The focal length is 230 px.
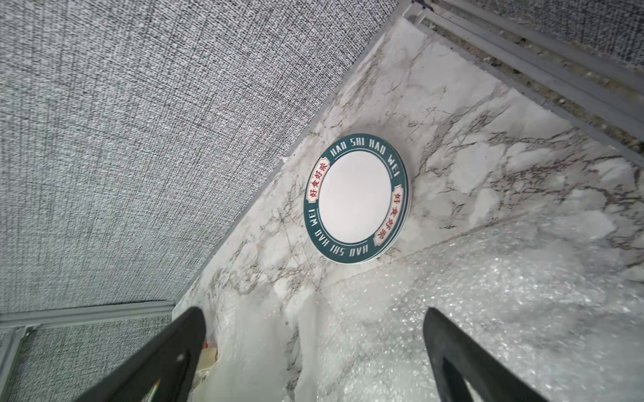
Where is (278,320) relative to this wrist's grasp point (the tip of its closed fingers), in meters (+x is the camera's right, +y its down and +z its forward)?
(-0.070, 0.173, 0.338)

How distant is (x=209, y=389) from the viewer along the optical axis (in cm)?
56.9

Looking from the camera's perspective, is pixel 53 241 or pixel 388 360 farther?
pixel 53 241

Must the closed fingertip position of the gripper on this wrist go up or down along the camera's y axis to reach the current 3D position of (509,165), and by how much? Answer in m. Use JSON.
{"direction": "up", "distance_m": 0.080}

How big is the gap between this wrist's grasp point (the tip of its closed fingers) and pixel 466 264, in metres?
0.21

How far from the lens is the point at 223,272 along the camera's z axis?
0.64 meters

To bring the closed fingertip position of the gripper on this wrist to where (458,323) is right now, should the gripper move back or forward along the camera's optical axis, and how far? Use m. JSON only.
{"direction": "forward", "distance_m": 0.136}

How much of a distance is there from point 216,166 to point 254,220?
0.502 ft

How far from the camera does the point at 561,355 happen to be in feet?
0.59

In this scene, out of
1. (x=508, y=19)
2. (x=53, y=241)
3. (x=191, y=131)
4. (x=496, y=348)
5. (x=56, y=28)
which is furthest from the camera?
(x=53, y=241)

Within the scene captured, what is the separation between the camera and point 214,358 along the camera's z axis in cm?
56.3

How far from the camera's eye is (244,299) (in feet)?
1.76

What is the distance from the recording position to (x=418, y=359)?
250mm

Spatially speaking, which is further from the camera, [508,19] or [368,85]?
[368,85]

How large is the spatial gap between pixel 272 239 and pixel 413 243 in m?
0.31

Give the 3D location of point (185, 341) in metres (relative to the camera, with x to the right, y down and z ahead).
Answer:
(-0.048, 0.051, 0.084)

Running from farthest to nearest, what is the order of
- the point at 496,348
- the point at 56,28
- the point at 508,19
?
1. the point at 56,28
2. the point at 508,19
3. the point at 496,348

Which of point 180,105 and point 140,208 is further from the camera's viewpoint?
point 140,208

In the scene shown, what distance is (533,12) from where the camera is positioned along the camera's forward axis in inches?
9.49

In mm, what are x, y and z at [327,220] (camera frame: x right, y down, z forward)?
(22, 38, 374)

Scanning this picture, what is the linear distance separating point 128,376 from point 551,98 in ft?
1.15

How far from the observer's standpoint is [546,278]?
19.4 centimetres

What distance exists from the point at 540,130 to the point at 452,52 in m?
0.14

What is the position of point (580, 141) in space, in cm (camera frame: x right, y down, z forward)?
(23.1, -4.4, 19.5)

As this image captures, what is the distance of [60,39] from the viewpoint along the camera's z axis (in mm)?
303

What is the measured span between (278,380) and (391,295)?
27.1 cm

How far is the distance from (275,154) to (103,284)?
70.3 cm
